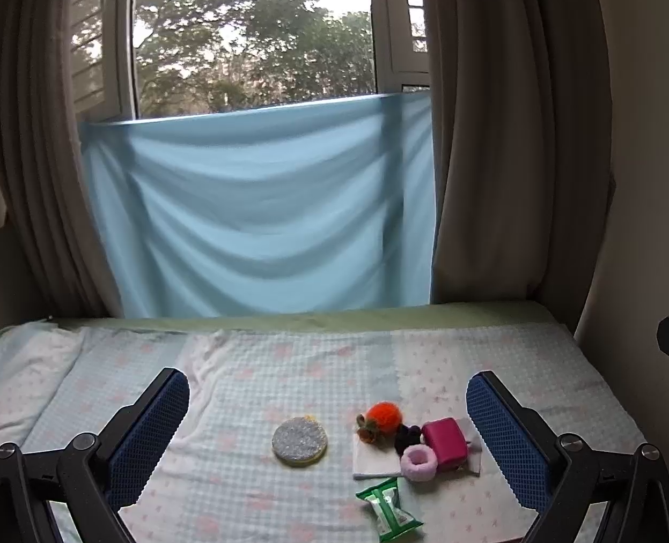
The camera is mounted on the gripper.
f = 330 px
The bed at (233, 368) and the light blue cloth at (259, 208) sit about 20.5 inches from each other.
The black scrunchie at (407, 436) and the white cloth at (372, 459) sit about 3.1 inches from each other.
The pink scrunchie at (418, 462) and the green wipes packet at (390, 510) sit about 4.3 inches from each other.
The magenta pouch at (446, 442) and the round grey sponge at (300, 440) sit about 10.8 inches from each other.
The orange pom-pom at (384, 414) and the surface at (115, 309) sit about 40.4 inches from each other.
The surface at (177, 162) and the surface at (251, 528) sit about 40.5 inches from each other.
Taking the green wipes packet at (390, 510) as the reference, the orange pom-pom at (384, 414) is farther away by 6.4 inches.
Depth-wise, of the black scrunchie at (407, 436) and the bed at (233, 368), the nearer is the black scrunchie.
